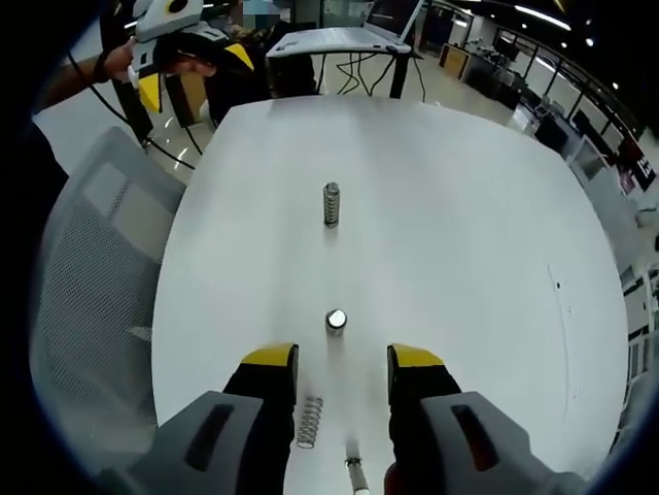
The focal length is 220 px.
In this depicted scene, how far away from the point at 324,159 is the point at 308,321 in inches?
8.74

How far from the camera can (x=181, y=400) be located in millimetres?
144

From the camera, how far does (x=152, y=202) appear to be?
222 mm

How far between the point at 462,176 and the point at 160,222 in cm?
46.9

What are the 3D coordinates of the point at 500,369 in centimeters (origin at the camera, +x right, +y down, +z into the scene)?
(18.6, 13.4, 16.9)

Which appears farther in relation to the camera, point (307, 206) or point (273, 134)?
point (273, 134)

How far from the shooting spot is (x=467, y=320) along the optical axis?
0.648ft

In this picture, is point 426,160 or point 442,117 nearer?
point 426,160

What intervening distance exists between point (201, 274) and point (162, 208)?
138 mm

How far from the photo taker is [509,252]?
239 millimetres

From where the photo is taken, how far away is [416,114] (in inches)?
15.23

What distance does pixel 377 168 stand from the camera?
0.290 m

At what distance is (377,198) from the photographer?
26.4cm

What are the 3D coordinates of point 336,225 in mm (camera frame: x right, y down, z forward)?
(-2, -30, 242)

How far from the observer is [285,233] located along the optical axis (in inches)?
9.31

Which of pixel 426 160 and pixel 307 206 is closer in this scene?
pixel 307 206

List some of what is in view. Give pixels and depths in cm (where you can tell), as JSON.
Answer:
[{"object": "mesh chair", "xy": [94, 279]}, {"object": "open laptop", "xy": [340, 39]}, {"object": "loose spring", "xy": [307, 421], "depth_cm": 14.9}, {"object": "bare pin", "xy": [355, 475]}]

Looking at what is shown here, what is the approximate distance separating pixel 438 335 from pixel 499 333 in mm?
89
